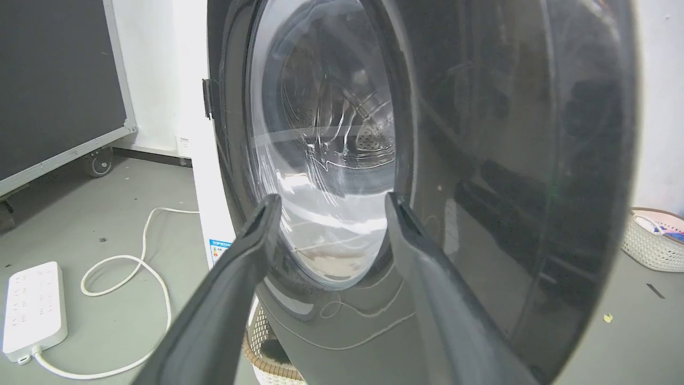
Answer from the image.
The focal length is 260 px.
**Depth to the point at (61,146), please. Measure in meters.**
0.798m

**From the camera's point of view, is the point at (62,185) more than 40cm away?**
yes

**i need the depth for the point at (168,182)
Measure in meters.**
1.044m

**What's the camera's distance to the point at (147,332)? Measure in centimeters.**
53.4cm

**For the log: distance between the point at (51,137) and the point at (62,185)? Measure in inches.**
11.7in

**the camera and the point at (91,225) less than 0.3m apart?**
no

